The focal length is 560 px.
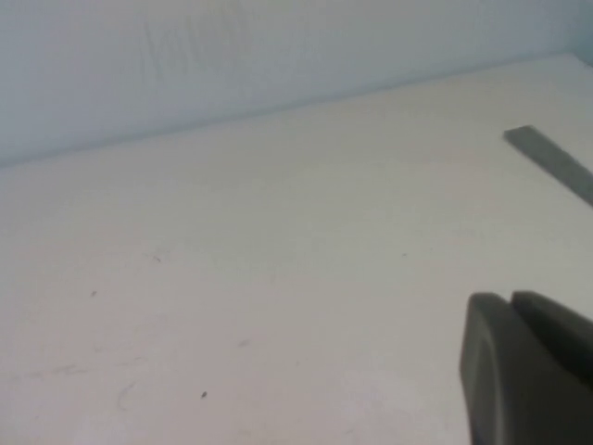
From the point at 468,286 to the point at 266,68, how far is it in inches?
14.86

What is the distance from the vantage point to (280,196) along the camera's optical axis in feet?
1.85

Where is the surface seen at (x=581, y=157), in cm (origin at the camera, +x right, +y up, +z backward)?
(25.8, 7.0, -51.0)

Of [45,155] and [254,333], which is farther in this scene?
[45,155]

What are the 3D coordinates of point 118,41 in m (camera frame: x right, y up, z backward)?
(-0.196, 0.215, -0.629)

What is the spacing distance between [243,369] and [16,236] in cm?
34.7

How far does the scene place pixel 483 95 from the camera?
0.65 metres

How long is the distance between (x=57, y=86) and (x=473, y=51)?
49.6cm

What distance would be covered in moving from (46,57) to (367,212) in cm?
40.8

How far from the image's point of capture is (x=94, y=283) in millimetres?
508

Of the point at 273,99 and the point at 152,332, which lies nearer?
the point at 152,332

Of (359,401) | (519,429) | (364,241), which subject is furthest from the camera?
(364,241)

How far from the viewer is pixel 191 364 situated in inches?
15.75

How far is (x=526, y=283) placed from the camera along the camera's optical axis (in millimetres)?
399

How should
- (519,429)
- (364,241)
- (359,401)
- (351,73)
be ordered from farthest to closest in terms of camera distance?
(351,73) → (364,241) → (359,401) → (519,429)

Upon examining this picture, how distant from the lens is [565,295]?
1.254 feet

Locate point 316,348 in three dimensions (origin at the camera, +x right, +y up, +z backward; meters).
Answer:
(0.015, -0.079, -0.389)

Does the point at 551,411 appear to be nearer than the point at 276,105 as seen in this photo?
Yes

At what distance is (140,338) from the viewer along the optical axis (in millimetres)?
434

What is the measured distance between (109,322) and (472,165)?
14.00 inches

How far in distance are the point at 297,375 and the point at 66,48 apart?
0.47m

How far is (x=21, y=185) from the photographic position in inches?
27.45

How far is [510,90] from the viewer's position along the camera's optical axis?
2.127 ft
